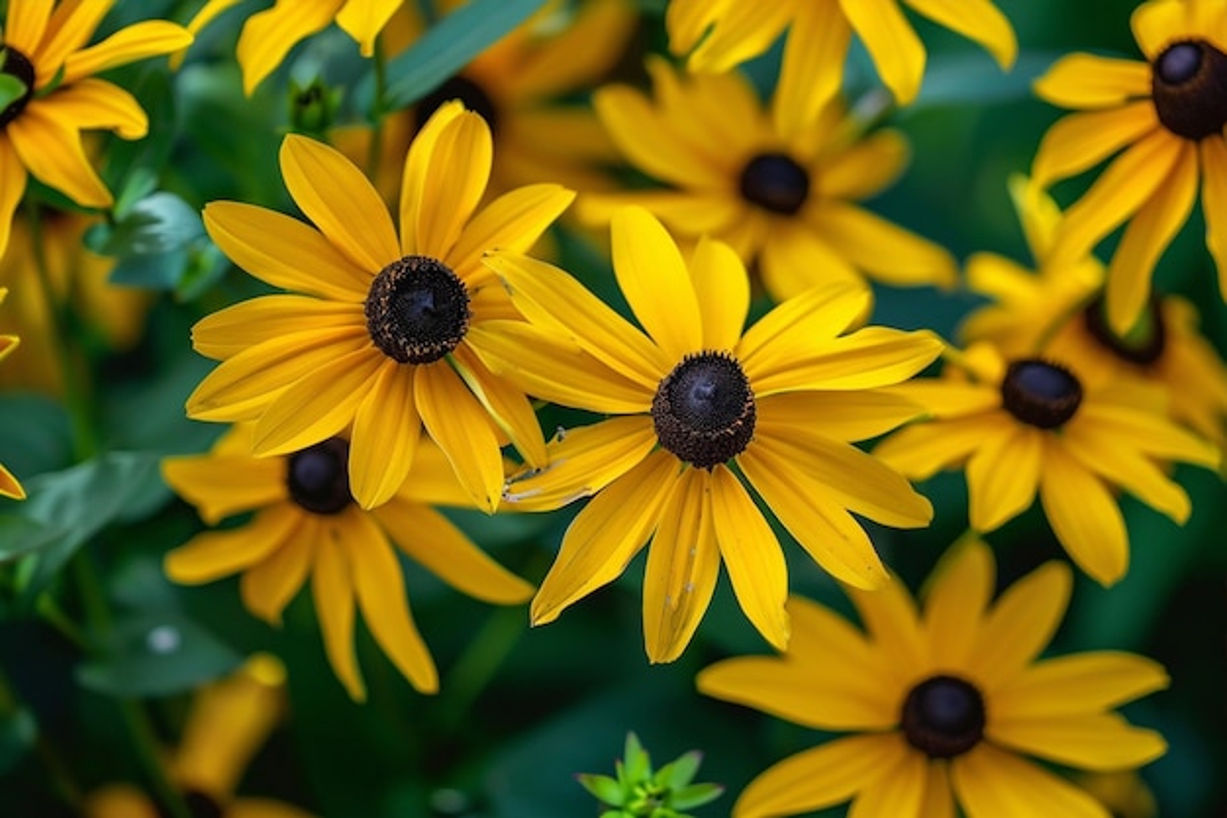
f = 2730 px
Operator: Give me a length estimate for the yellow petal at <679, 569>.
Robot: 3 centimetres
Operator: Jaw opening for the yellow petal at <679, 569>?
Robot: 1 centimetre
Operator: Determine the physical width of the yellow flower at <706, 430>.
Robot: 7 centimetres
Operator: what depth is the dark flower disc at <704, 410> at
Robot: 40 centimetres
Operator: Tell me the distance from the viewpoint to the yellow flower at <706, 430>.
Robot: 40 centimetres
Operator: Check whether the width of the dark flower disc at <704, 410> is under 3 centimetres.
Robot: Yes
